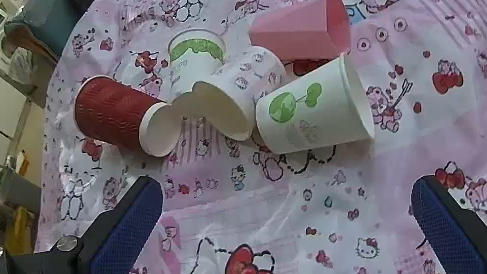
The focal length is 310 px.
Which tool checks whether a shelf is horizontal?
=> A spirit level.
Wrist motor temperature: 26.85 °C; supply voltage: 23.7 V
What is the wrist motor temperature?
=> 26.85 °C
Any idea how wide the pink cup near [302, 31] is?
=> 58 millimetres
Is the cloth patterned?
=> Yes, it is.
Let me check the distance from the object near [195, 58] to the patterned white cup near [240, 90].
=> 91 millimetres
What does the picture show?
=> Several paper cups, red, pink and patterned white, lie close together on a pink and white cartoon-print cloth, with dark gripper fingers at the photo's edges.
